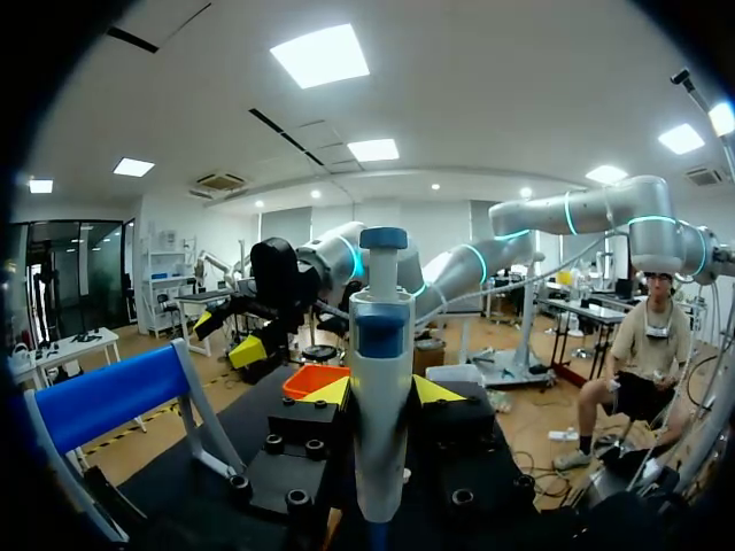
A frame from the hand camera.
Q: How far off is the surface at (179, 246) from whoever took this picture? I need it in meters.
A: That's 3.649 meters.
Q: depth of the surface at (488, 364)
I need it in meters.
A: The camera is 2.174 meters from the surface at (488, 364).
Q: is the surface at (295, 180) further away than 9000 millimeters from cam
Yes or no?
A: no
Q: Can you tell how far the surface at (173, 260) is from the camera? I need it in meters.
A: Maybe 3.514 meters.
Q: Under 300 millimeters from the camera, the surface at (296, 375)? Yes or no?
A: no
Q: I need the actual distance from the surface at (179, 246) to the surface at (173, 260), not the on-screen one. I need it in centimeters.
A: About 32.1 centimeters apart.
